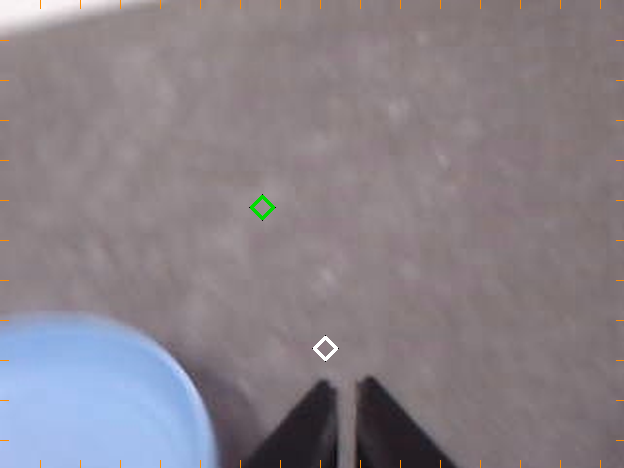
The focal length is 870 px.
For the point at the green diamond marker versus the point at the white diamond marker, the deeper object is the point at the green diamond marker.
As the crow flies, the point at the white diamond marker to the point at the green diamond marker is 109 millimetres.
